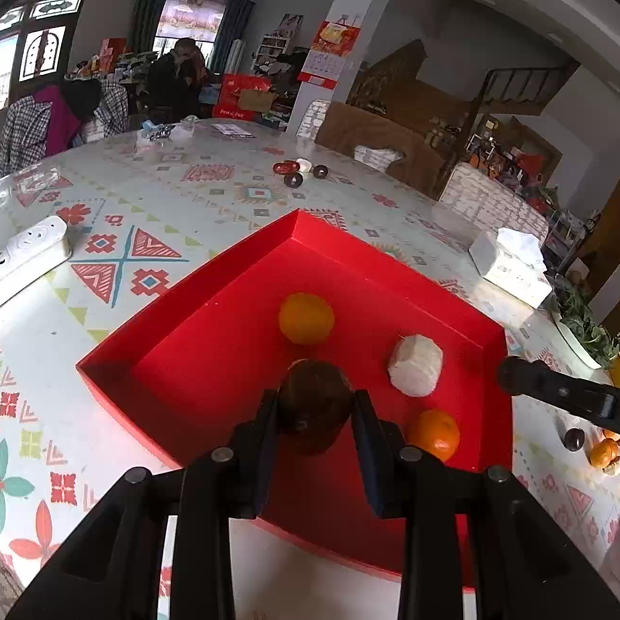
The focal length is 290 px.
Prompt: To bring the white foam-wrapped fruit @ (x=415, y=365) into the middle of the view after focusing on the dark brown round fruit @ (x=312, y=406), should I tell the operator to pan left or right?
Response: right

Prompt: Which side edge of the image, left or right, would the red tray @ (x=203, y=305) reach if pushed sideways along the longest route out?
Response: right

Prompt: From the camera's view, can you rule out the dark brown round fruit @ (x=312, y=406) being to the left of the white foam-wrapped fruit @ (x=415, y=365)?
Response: no

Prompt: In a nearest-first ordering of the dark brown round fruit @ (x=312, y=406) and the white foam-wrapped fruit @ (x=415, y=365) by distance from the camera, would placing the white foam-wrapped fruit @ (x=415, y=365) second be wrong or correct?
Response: correct

